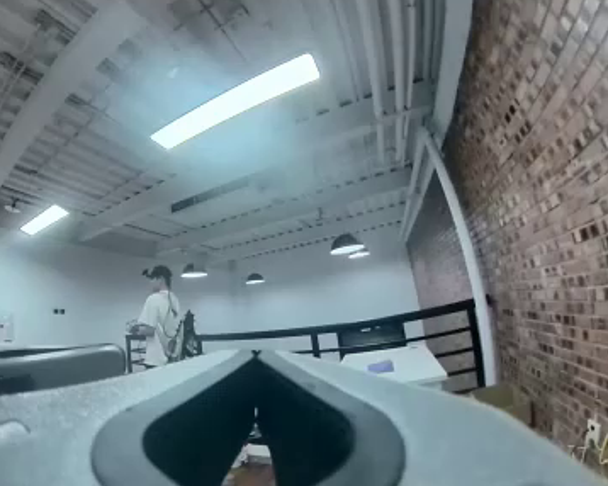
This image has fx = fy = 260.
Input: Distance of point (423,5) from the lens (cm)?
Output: 142 cm
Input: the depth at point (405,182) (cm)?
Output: 396 cm
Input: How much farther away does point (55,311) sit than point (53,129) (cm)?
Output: 139 cm
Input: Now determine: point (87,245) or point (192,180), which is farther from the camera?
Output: point (87,245)
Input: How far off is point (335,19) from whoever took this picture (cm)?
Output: 150 cm
